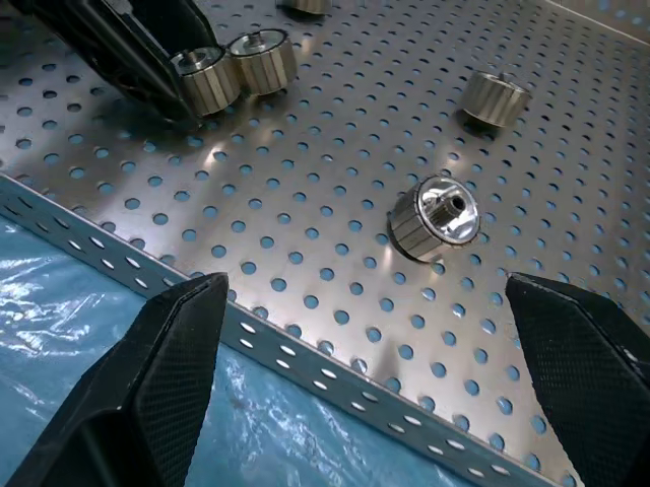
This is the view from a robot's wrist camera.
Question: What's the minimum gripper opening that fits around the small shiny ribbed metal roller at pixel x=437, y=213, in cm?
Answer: Somewhere near 4.0 cm.

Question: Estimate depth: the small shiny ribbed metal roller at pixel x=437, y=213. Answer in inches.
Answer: It's about 6.7 in away.

